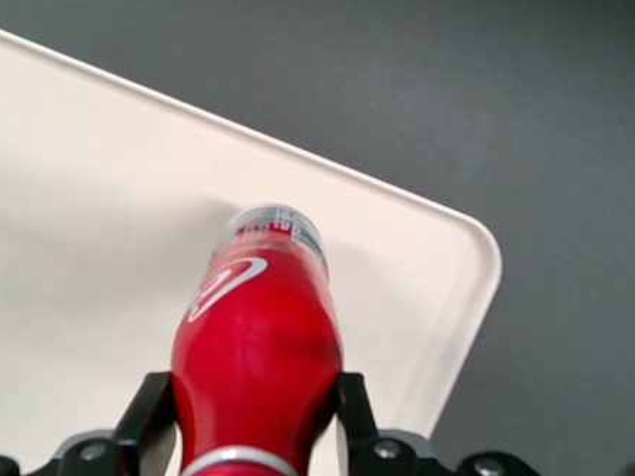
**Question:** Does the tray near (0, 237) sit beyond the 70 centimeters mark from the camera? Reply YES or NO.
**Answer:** NO.

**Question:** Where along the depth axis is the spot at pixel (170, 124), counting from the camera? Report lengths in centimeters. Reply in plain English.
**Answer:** The depth at the spot at pixel (170, 124) is 32.2 centimeters.

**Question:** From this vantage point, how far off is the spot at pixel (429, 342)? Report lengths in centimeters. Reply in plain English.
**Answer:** Seen from the camera, the spot at pixel (429, 342) lies at a depth of 37.4 centimeters.

